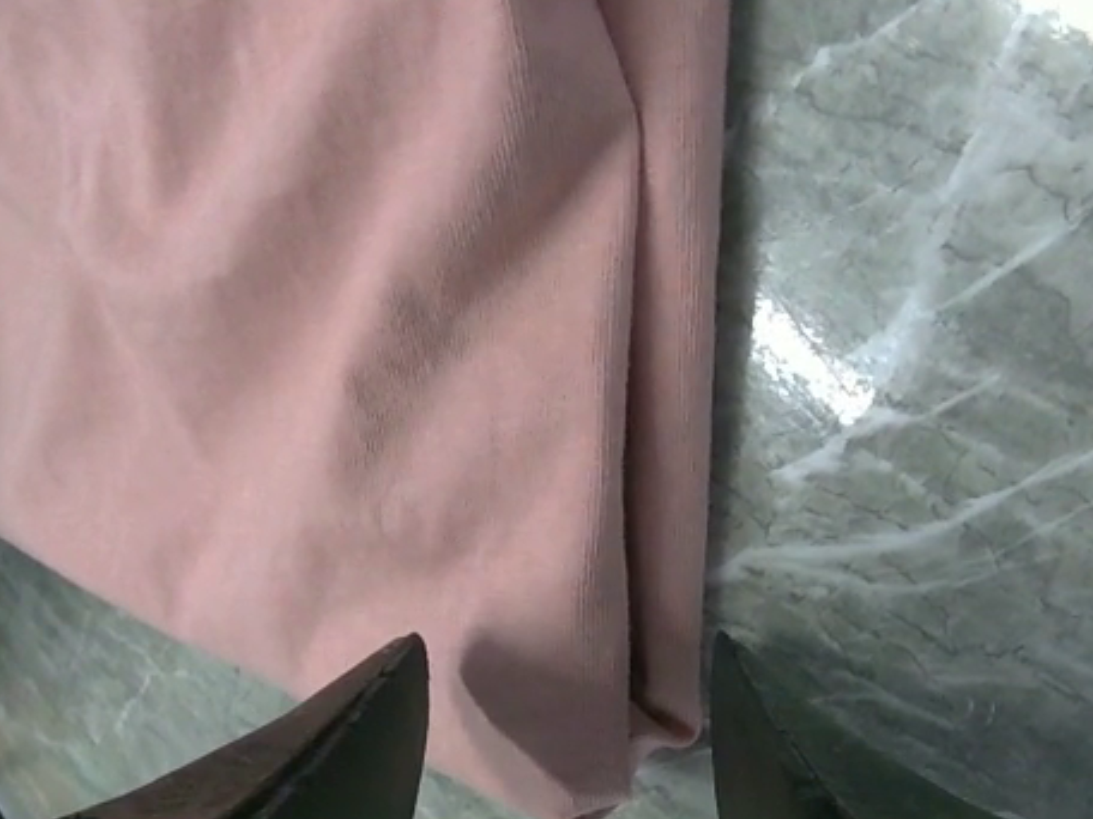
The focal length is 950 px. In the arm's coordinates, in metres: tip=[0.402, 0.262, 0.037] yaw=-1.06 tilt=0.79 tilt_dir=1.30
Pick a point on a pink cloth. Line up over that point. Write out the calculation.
Pink cloth: at (317, 271)
Spot straight below the gripper: (564, 660)
Offset right in the image ≈ -0.044 m
Offset up in the image ≈ 0.058 m
Image right, in the arm's axes = (cos(yaw), sin(yaw)) = (cos(-1.06), sin(-1.06)) = (0.489, -0.872)
Image up, in the arm's axes = (-sin(yaw), cos(yaw)) = (0.872, 0.489)
Move = offset right * image right + offset up * image up = -0.044 * (0.489, -0.872) + 0.058 * (0.872, 0.489) = (0.029, 0.067) m
Target = tip + move = (0.402, 0.262) + (0.029, 0.067) = (0.431, 0.329) m
Distance to move = sqrt(0.029^2 + 0.067^2) = 0.073 m
Lined up already (within 0.02 m)? 0.073 >= 0.02, so no
